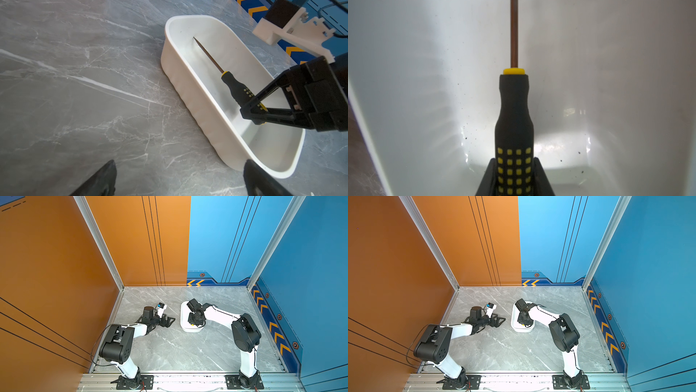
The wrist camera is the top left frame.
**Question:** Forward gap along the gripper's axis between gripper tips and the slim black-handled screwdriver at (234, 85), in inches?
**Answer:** 5.7 in

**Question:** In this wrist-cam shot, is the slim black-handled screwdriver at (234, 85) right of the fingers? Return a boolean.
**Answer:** true

